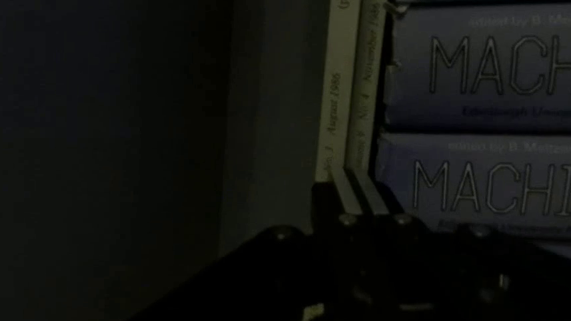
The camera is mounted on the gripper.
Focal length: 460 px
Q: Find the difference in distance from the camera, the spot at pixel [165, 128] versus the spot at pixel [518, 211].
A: approximately 0.056 meters
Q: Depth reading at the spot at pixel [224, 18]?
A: approximately 0.305 meters
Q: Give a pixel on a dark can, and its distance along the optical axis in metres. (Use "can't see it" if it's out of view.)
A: can't see it
